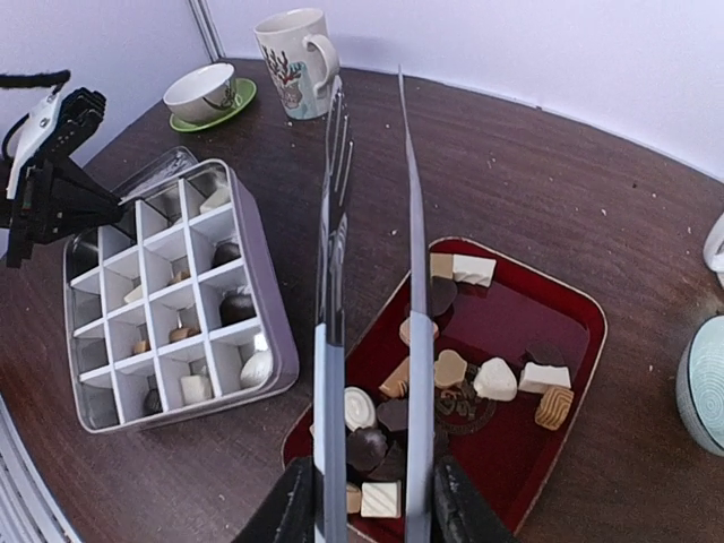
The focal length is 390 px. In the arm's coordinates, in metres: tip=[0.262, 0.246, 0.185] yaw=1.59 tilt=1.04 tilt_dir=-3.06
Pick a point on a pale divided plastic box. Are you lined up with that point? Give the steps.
Pale divided plastic box: at (109, 263)
Going straight down, the gripper lands at: (404, 492)
Offset right in the image ≈ -0.231 m
Offset up in the image ≈ 0.155 m
Image right, in the arm's axes = (cos(yaw), sin(yaw)) = (cos(1.59), sin(1.59)) = (-0.019, 1.000)
Image up, in the arm's axes = (-sin(yaw), cos(yaw)) = (-1.000, -0.019)
Move = offset right · image right + offset up · image up = -0.231 · (-0.019, 1.000) + 0.155 · (-1.000, -0.019) = (-0.151, -0.234) m
New position = tip + move = (0.262, 0.246) + (-0.151, -0.234) = (0.111, 0.012) m
Distance to move = √((-0.151)² + (-0.234)²) = 0.278 m
Lined up (within 0.02 m)? 0.278 ≥ 0.02, so no
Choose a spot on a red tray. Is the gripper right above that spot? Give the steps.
Red tray: at (506, 453)
Going straight down, the gripper lands at: (404, 492)
Offset right in the image ≈ 0.072 m
Offset up in the image ≈ 0.022 m
Image right, in the arm's axes = (cos(yaw), sin(yaw)) = (cos(1.59), sin(1.59)) = (-0.019, 1.000)
Image up, in the arm's axes = (-sin(yaw), cos(yaw)) = (-1.000, -0.019)
Move = offset right · image right + offset up · image up = 0.072 · (-0.019, 1.000) + 0.022 · (-1.000, -0.019) = (-0.023, 0.072) m
New position = tip + move = (0.262, 0.246) + (-0.023, 0.072) = (0.239, 0.318) m
Distance to move = √((-0.023)² + 0.072²) = 0.076 m
Lined up (within 0.02 m)? 0.076 ≥ 0.02, so no
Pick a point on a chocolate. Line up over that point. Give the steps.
Chocolate: at (365, 444)
Going straight down, the gripper lands at: (404, 492)
Offset right in the image ≈ -0.024 m
Offset up in the image ≈ 0.033 m
Image right, in the arm's axes = (cos(yaw), sin(yaw)) = (cos(1.59), sin(1.59)) = (-0.019, 1.000)
Image up, in the arm's axes = (-sin(yaw), cos(yaw)) = (-1.000, -0.019)
Move = offset right · image right + offset up · image up = -0.024 · (-0.019, 1.000) + 0.033 · (-1.000, -0.019) = (-0.033, -0.025) m
New position = tip + move = (0.262, 0.246) + (-0.033, -0.025) = (0.229, 0.221) m
Distance to move = √((-0.033)² + (-0.025)²) = 0.041 m
Lined up before moving (within 0.02 m)? 0.041 ≥ 0.02, so no
